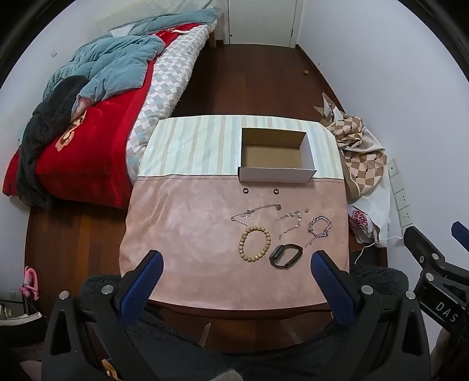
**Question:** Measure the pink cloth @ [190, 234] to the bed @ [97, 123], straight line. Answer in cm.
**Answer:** 55.5

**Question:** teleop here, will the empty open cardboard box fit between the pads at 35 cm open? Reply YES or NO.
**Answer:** YES.

